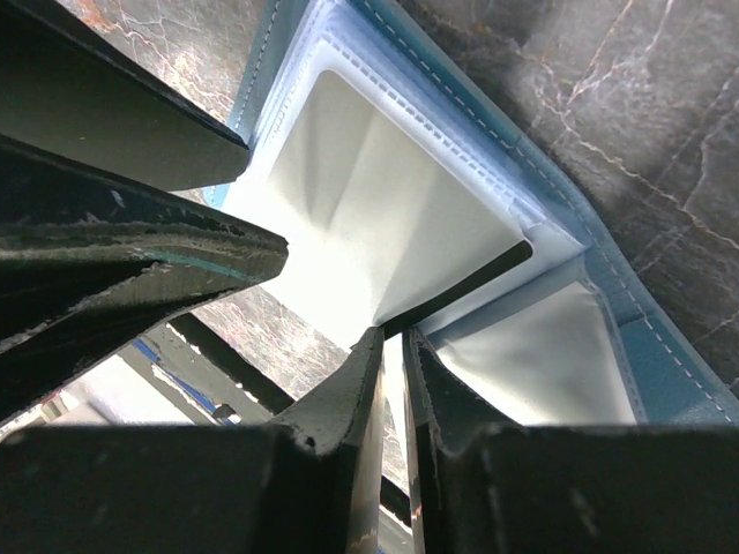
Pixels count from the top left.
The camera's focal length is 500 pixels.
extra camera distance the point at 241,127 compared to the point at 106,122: 44 mm
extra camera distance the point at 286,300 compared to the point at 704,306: 80 mm
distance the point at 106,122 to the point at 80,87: 9 mm
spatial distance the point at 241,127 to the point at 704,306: 124 mm
